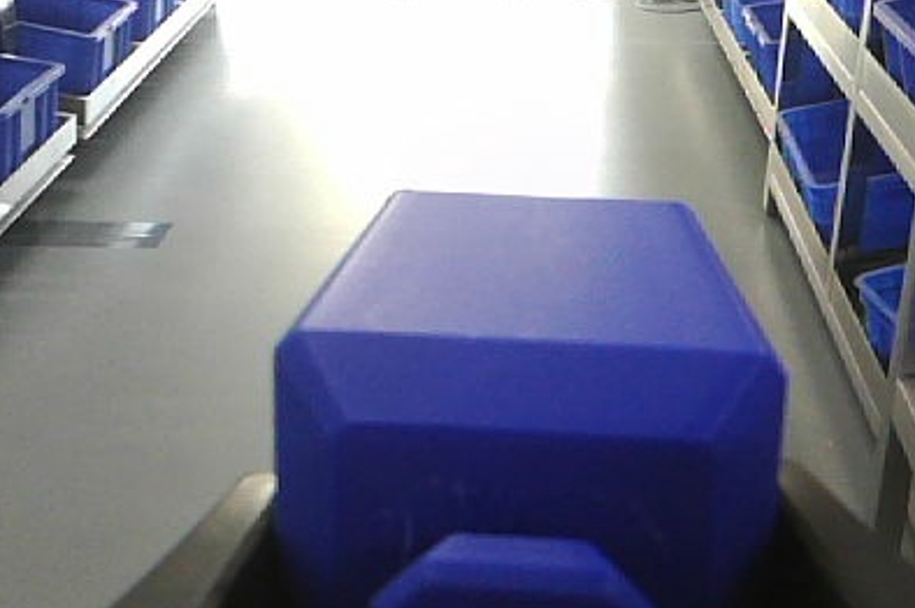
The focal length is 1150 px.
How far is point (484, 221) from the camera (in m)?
0.139
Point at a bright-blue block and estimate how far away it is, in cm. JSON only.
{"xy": [526, 442], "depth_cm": 9.3}
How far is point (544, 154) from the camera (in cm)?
308.9
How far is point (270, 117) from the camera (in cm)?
332.8
